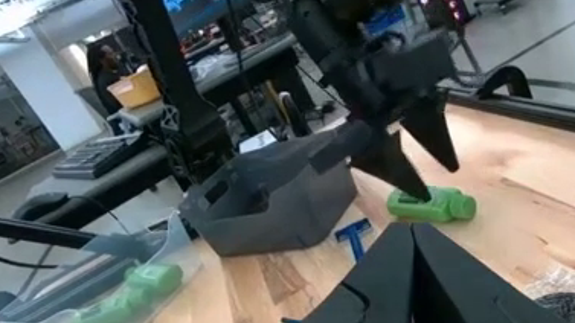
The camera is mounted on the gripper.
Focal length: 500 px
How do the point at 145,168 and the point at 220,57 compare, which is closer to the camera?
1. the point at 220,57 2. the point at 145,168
2.

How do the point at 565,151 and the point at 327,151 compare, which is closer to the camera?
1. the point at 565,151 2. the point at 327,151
2.

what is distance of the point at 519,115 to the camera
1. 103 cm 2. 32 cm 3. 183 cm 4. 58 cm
4.

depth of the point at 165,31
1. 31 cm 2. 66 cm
2.

